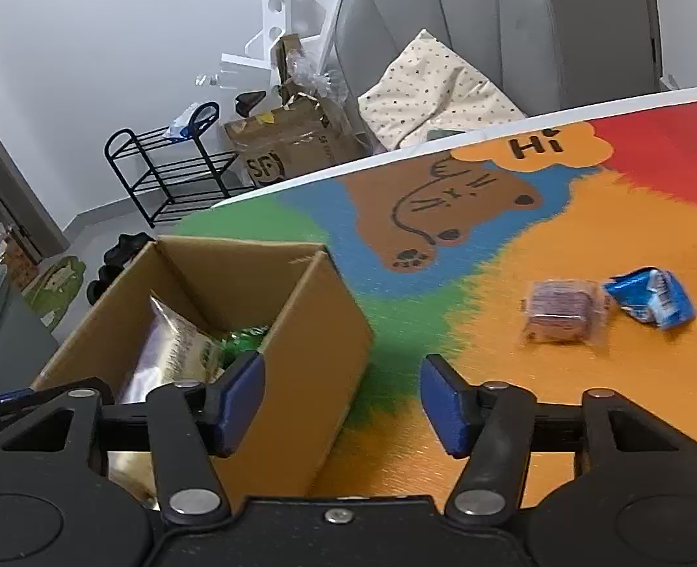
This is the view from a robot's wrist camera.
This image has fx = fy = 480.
i need the depth for the open cardboard box at column 304, row 330
Options: 216.9 centimeters | 51.5 centimeters | 105.6 centimeters | 25.1 centimeters
Answer: 25.1 centimeters
Looking at this photo, what's the depth of the surface at column 155, row 254?
Options: 8.0 centimeters | 16.6 centimeters | 3.9 centimeters | 34.4 centimeters
Answer: 34.4 centimeters
Where along the depth axis is the brown packet at column 562, row 310, counting from the camera?
Options: 6.1 centimeters | 12.9 centimeters | 27.2 centimeters | 2.9 centimeters
Answer: 27.2 centimeters
How far back is the surface at column 58, row 181 relative to the blue wrapper at column 649, row 297, as seen by the camera?
Options: 225.4 centimeters | 418.9 centimeters
Answer: 225.4 centimeters
What is the depth value of the surface at column 30, row 262?
Options: 248.2 centimeters | 139.3 centimeters
Answer: 248.2 centimeters
What is the distance between the brown packet at column 562, row 310 and the blue wrapper at column 649, row 297, measured point to point?
Options: 14.1 centimeters | 5.9 centimeters | 21.8 centimeters | 9.1 centimeters
Answer: 5.9 centimeters
Depth to the surface at column 179, row 204, please.
Options: 115.8 centimeters | 27.5 centimeters | 56.4 centimeters | 237.6 centimeters
Answer: 237.6 centimeters
For this image, determine the depth of the surface at column 252, row 308.
Options: 57.8 centimeters | 12.0 centimeters | 20.3 centimeters | 34.2 centimeters
Answer: 34.2 centimeters
